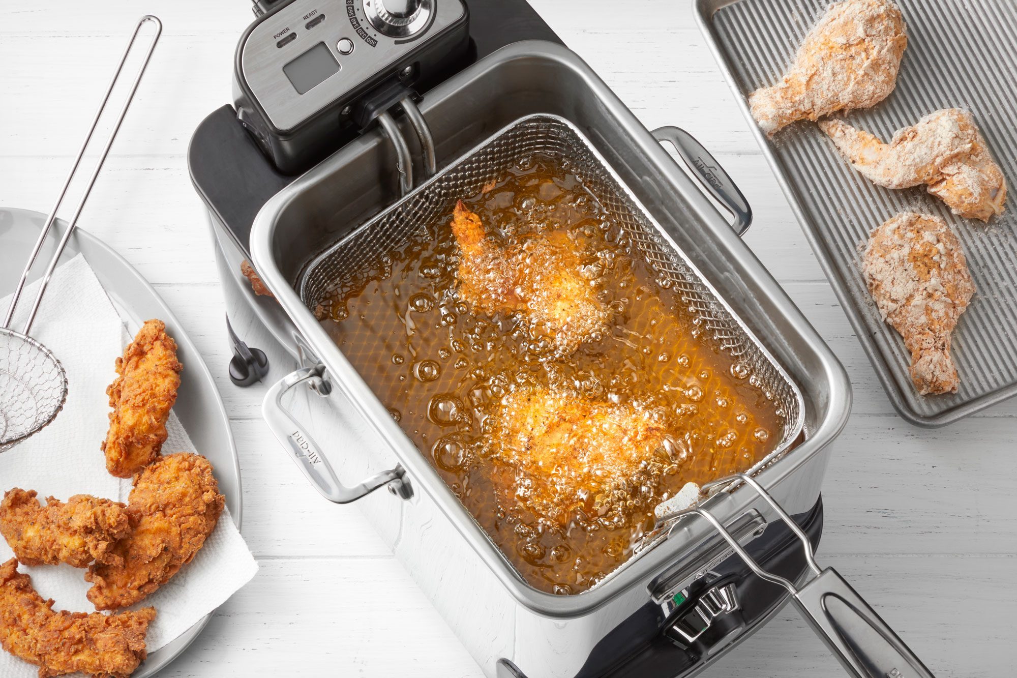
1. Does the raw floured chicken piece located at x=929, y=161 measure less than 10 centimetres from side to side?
yes
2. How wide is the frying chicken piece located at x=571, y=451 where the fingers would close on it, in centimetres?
roughly 8.1 centimetres
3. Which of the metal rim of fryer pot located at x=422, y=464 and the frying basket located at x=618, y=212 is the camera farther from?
the frying basket
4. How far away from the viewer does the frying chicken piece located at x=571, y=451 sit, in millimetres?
roughly 893 millimetres
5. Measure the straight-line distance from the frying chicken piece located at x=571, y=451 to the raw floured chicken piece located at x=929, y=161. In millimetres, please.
roughly 385 millimetres
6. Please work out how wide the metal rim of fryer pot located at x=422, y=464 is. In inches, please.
roughly 10.0 inches
